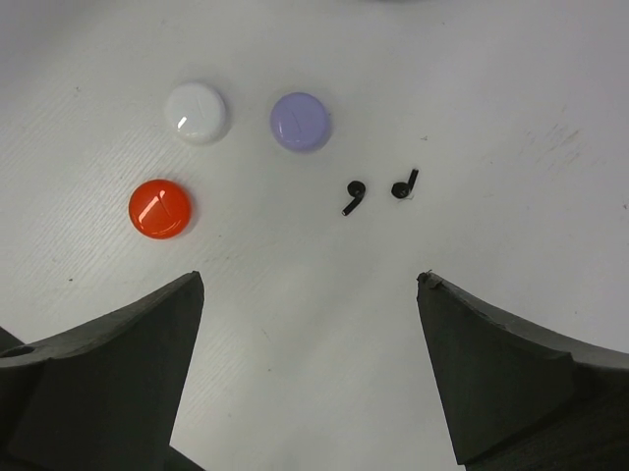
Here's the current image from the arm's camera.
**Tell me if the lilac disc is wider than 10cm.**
no

